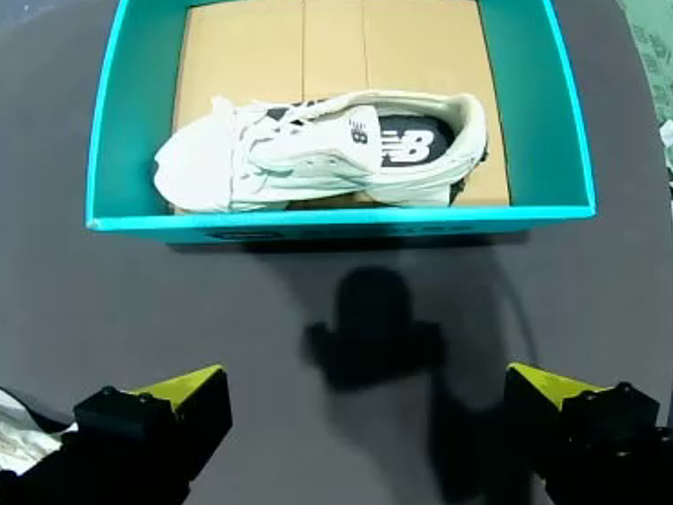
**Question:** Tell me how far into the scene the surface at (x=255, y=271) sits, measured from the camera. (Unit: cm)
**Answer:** approximately 37.0 cm

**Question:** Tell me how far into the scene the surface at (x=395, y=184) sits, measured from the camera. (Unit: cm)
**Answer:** approximately 28.4 cm

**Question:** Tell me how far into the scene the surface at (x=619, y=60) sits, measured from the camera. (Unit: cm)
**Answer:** approximately 38.4 cm

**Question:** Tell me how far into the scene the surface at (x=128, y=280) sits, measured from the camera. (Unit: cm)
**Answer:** approximately 37.0 cm

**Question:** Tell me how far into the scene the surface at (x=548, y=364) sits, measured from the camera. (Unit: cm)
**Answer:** approximately 36.6 cm

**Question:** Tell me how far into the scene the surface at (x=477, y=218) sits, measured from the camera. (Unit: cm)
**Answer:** approximately 23.2 cm

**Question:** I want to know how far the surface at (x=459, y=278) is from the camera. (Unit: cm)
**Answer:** approximately 37.0 cm

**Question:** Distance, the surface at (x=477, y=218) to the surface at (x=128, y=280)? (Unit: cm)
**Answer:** approximately 34.5 cm

